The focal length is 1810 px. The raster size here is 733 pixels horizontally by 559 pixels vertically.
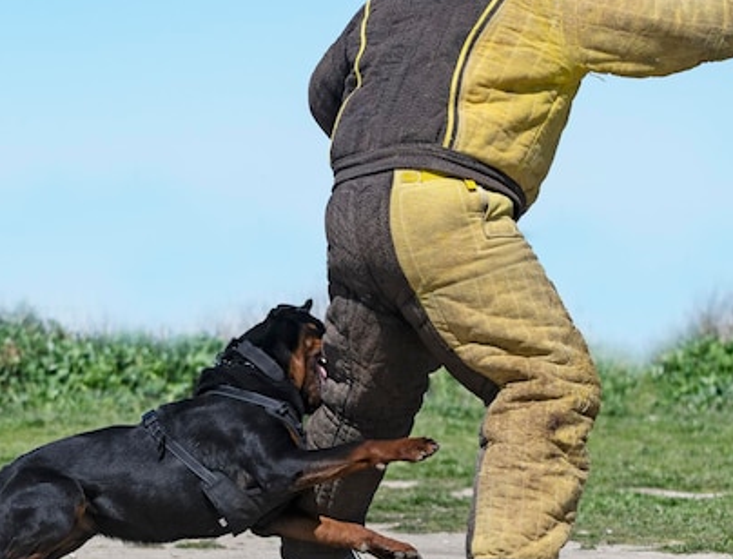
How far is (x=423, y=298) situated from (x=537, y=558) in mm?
955

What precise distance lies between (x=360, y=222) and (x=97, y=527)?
1.57 m

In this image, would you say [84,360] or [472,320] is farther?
[84,360]

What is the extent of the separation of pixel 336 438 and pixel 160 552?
2.53 m

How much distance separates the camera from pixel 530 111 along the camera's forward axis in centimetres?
607

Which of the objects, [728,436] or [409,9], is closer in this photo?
[409,9]

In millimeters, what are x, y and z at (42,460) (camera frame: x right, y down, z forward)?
(-1180, 658, 6602)

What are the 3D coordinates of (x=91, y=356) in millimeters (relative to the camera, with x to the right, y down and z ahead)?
(-3160, 886, 20814)

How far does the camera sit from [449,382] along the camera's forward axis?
67.9ft

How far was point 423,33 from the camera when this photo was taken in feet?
19.9

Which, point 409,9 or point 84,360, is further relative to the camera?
point 84,360

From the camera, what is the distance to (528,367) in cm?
605

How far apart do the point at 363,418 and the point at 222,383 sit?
0.55 metres

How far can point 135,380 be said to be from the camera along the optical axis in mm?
20381

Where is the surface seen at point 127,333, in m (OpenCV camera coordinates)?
(-2.98, 0.67, 22.62)

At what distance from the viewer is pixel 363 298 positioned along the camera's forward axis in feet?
20.6

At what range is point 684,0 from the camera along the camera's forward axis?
614cm

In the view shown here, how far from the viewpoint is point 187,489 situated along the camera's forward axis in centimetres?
647

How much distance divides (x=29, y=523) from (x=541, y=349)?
1.95 m

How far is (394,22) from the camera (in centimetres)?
616

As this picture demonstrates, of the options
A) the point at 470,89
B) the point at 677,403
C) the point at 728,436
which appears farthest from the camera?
the point at 677,403

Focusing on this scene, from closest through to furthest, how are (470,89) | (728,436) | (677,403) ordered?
(470,89)
(728,436)
(677,403)

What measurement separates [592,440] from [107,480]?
1035cm
